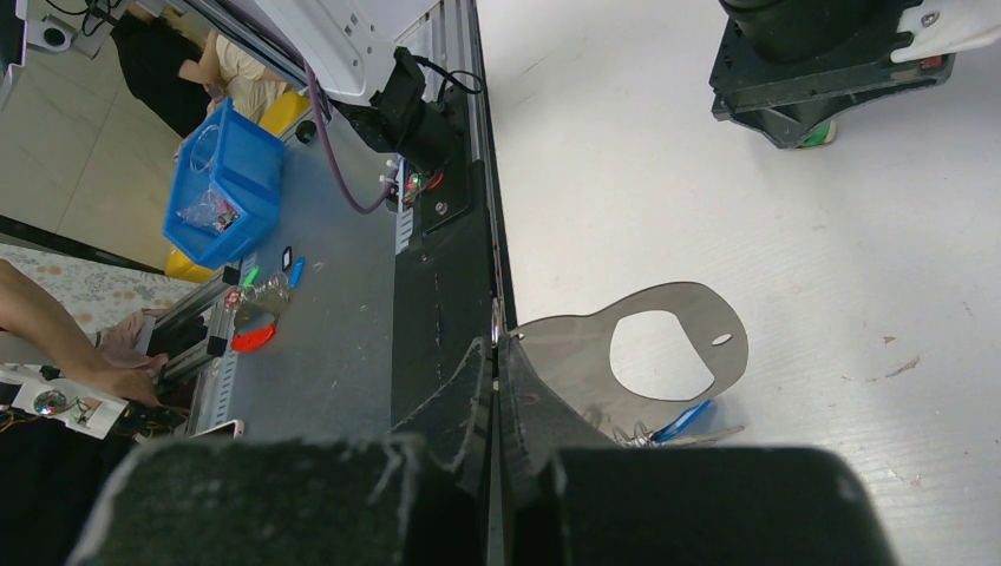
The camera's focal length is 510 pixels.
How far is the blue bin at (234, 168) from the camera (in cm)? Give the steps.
Real size ~ 23.8 cm
Edges: (175, 243), (273, 137)
Size in the image = sqrt((273 - 175)**2 + (243 - 137)**2) = 144 px
Distance = focal length * real size / size in the image = 510 * 23.8 / 144 = 84.3 cm
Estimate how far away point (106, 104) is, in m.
2.308
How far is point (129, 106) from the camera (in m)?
2.394
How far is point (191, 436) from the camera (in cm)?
71.3
